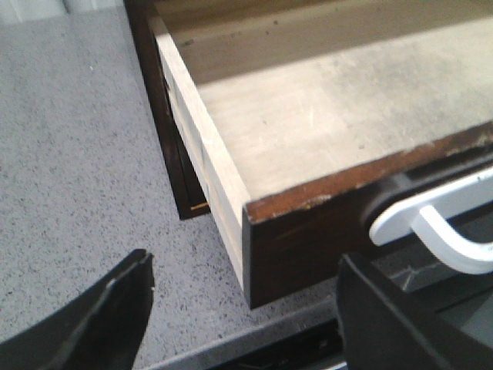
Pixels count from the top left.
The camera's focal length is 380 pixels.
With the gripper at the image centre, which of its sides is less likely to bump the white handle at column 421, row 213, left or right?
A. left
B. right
A.

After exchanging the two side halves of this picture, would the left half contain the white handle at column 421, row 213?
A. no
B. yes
B.

